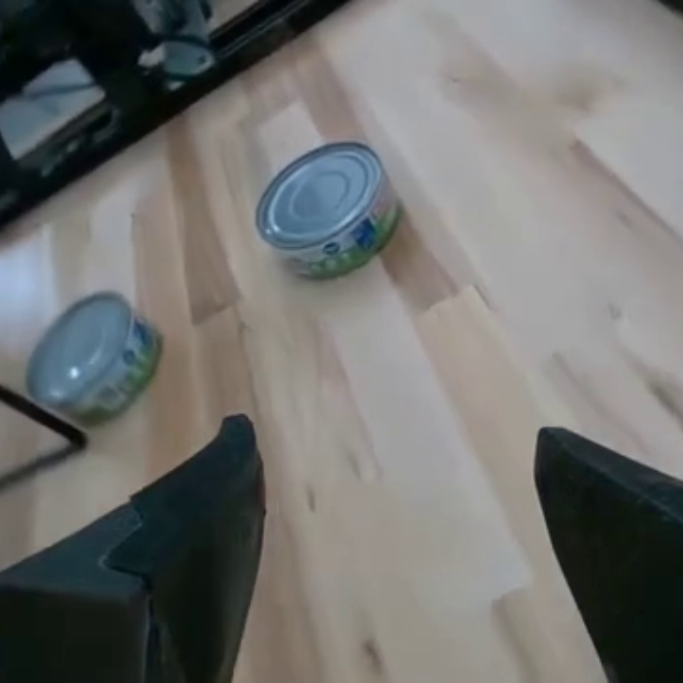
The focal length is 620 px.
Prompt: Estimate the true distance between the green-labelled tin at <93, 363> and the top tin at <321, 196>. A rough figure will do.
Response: approximately 0.18 metres

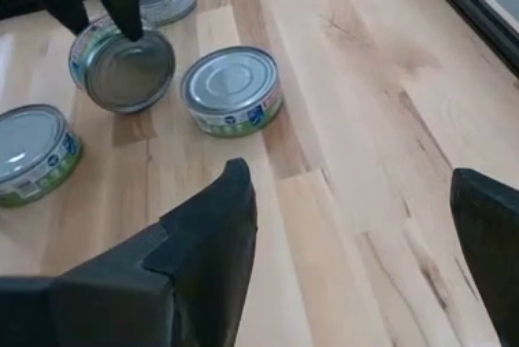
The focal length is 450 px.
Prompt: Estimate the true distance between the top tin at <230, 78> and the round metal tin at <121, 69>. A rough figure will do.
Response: approximately 0.10 metres

